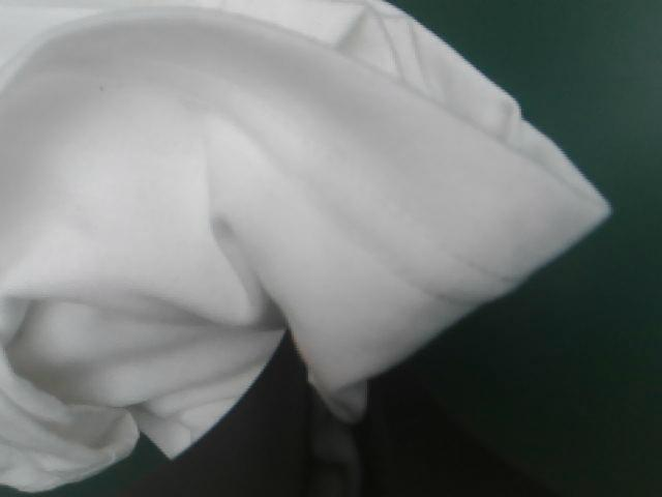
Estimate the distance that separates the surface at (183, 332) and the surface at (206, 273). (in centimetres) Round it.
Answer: 2
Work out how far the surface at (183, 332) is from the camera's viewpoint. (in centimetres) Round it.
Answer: 11
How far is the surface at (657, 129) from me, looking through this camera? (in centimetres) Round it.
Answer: 9
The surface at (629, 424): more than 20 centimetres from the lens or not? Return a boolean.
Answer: false
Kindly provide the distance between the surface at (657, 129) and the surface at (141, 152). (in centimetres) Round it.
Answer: 10
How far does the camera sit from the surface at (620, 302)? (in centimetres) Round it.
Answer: 10
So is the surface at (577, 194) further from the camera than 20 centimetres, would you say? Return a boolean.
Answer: false
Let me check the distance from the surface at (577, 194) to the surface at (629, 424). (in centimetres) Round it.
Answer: 4
